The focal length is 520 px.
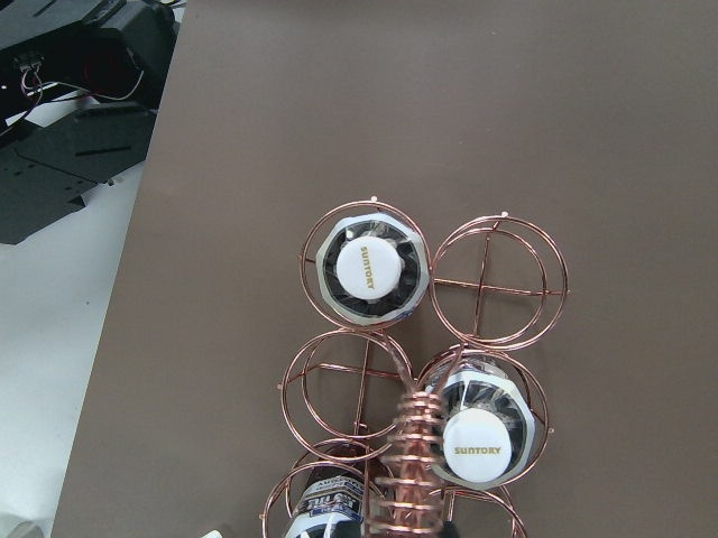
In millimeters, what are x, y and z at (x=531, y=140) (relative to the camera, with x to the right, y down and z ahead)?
(148, -114, 451)

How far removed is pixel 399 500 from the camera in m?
0.240

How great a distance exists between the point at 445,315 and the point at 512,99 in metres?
0.197

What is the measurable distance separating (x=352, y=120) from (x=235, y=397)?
27.1 centimetres

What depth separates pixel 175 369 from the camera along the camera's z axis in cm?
47.8

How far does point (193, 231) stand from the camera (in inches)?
19.00

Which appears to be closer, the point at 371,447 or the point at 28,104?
the point at 371,447

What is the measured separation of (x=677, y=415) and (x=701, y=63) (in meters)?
0.295

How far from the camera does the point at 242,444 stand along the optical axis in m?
0.467

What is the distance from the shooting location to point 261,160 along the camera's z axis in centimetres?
47.8

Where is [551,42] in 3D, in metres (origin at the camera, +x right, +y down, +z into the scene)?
(0.167, -0.200, 0.453)

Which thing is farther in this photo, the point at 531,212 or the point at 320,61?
the point at 320,61

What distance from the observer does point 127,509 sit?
47.6 centimetres

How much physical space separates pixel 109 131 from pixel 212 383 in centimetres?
25.3

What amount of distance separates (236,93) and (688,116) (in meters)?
0.395

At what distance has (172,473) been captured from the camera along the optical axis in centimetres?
47.3

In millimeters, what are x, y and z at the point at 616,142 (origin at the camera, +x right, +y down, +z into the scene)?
(218, -110, 442)

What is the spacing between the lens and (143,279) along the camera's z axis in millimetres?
486

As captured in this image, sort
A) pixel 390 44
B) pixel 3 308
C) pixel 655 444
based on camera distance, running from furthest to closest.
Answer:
pixel 3 308 → pixel 390 44 → pixel 655 444

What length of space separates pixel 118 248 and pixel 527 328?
45.0cm

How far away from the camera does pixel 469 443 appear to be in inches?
9.20

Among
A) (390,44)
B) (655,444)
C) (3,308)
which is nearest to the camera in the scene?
(655,444)

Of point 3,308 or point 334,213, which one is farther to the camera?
point 3,308
